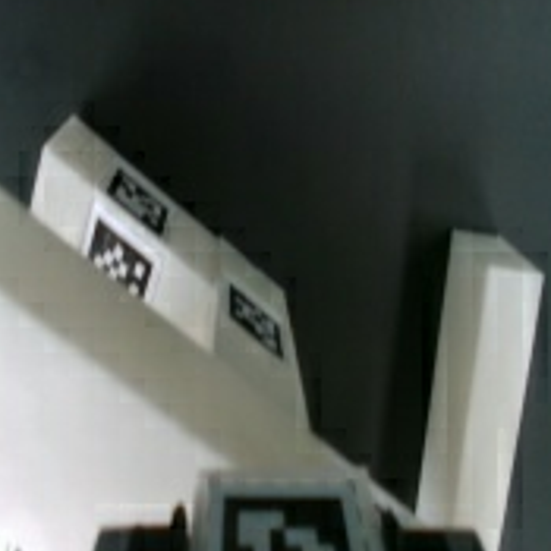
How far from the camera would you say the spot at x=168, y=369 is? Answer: 4.6 in
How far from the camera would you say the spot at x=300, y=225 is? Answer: 8.0 in
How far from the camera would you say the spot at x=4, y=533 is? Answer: 4.1 in
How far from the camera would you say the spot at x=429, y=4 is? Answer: 7.6 in
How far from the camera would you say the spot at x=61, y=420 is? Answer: 4.0 in
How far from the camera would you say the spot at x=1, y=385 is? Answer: 3.9 in
